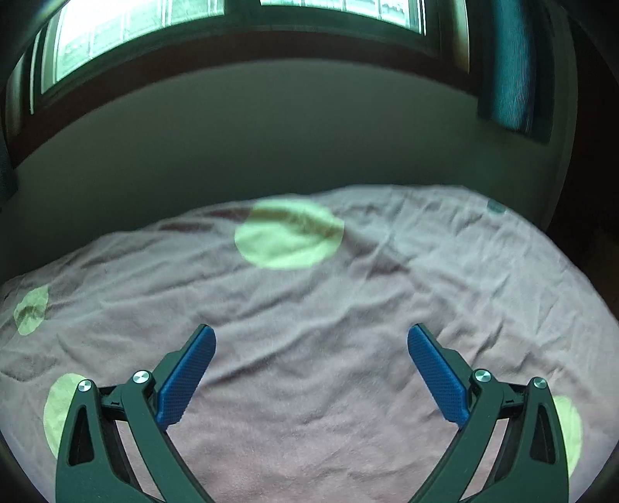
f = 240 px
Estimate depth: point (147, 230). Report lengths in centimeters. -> About 25.1 cm from the camera.
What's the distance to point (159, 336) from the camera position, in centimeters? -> 15.4 cm or so.
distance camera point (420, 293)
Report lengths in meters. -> Somewhere near 0.185 m.
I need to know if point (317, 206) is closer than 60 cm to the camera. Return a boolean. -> true
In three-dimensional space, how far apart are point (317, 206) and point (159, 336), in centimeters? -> I get 19.7 cm.
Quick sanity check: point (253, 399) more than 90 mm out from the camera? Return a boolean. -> true
